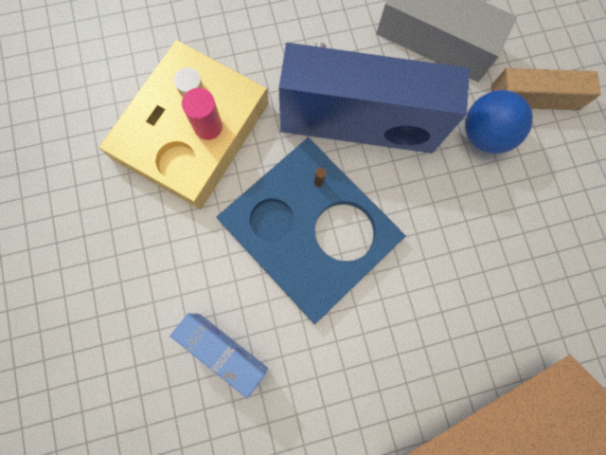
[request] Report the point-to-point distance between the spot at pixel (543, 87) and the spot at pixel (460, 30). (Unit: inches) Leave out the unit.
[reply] 3
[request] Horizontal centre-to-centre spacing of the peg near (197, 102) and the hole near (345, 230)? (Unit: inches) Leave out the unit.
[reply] 5
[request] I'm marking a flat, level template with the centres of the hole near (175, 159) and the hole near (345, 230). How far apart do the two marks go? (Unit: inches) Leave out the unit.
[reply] 5
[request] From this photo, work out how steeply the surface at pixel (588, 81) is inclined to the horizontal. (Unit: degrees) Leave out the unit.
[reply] 0
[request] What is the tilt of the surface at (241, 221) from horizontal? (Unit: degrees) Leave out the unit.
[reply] 0
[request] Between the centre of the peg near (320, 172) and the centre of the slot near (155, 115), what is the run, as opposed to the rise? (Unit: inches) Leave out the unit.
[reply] 5
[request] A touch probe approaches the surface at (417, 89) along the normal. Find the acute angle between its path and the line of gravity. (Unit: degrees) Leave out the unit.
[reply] 0
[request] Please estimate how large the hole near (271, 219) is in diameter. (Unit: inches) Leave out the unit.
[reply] 1
